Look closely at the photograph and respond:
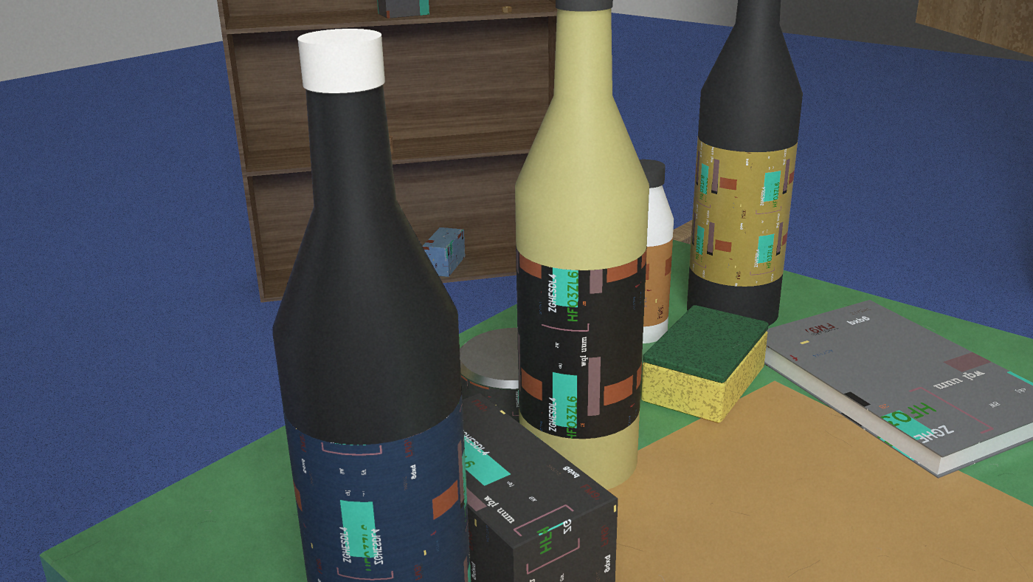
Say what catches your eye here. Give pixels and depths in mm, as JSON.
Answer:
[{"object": "sponge", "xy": [704, 363], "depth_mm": 658}]

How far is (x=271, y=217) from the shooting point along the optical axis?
2348 mm

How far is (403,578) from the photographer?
1.348 ft

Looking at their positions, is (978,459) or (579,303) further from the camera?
(978,459)

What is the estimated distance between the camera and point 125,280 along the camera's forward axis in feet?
7.831

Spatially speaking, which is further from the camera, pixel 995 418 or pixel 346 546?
pixel 995 418

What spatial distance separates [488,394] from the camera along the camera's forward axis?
653 millimetres

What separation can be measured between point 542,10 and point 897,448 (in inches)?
66.38

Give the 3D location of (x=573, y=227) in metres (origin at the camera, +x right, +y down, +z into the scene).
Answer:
(0.031, -0.034, 0.518)

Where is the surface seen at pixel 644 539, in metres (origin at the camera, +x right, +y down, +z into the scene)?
(0.073, 0.142, 0.553)

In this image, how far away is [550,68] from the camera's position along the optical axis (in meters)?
2.321

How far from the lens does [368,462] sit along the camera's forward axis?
38.3 centimetres

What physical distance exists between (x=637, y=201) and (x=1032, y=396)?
33.3 centimetres

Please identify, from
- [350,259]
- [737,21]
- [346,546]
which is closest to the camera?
[350,259]

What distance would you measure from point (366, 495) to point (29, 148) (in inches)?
138.98

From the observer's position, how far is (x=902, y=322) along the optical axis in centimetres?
75.4

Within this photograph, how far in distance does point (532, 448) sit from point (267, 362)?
1578mm

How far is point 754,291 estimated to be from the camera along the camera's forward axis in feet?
2.518
